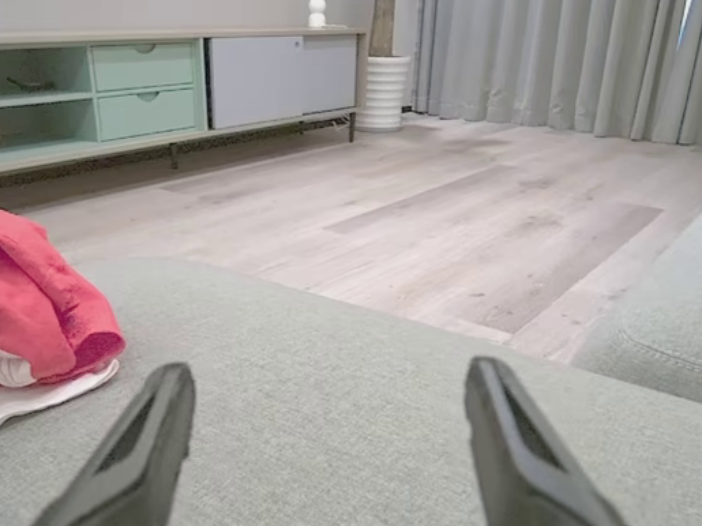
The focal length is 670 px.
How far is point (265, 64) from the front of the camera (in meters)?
2.612

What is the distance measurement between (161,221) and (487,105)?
2.443 m

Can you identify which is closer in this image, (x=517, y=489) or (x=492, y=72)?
(x=517, y=489)

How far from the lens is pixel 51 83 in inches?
85.15

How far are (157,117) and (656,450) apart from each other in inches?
86.31

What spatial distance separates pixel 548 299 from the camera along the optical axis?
150.6 centimetres

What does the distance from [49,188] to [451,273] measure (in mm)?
1452

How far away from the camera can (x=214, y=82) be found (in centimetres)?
243.1

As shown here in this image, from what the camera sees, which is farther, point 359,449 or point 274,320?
point 274,320

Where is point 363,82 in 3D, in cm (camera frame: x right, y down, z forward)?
(5.2, -82.9, 320.7)

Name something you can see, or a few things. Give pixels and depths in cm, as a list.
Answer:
- TV cabinet (102, 89): 209.8 cm

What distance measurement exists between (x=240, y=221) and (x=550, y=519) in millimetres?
1954

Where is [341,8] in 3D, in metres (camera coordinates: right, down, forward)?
(-0.052, -1.246, 3.442)

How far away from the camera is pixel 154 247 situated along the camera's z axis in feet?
5.742

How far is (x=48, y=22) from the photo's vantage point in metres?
2.276

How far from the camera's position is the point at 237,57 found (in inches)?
98.21

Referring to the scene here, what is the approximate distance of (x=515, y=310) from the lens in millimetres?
1443

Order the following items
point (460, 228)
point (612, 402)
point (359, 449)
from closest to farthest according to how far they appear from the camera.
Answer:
point (359, 449) → point (612, 402) → point (460, 228)
